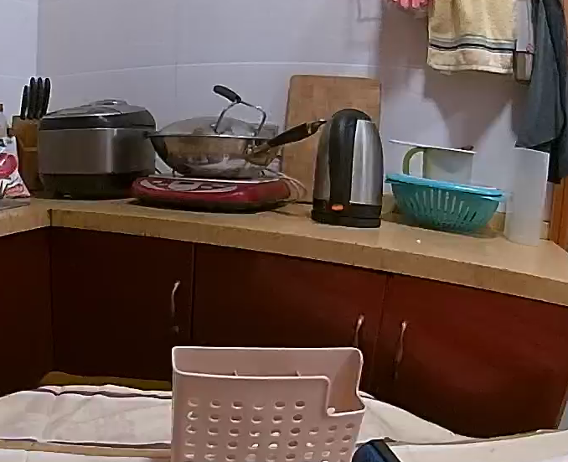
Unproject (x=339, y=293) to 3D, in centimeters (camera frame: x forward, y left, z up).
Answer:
(87.8, -9.7, -10.2)

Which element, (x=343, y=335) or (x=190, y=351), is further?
(x=343, y=335)

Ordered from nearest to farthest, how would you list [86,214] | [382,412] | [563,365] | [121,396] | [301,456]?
[301,456] → [121,396] → [382,412] → [563,365] → [86,214]

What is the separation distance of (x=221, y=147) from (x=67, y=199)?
1.271 ft

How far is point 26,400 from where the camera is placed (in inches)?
23.62

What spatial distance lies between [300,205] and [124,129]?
1.523 ft

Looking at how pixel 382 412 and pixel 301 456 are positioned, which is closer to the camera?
pixel 301 456

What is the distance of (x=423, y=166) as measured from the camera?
3.870ft

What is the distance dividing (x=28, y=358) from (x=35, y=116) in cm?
70.6

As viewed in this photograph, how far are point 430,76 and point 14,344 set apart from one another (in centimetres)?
121.7

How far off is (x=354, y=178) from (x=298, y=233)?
0.183 metres

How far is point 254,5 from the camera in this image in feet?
4.676

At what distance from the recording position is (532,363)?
0.795 meters

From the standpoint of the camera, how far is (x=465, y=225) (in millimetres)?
1110

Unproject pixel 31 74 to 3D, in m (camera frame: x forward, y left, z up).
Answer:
(1.636, 0.861, 0.591)

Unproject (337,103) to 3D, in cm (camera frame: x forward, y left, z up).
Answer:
(136.8, -15.4, 34.1)

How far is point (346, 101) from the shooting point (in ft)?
4.461

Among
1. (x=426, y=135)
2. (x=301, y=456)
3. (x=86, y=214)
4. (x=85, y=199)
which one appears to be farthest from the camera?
(x=426, y=135)

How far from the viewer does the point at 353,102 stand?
1.354m

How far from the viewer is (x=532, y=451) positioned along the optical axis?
1.948 feet

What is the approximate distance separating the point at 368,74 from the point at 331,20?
0.181 m

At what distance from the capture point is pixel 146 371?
1.021 meters

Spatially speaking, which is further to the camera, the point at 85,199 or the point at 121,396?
the point at 85,199
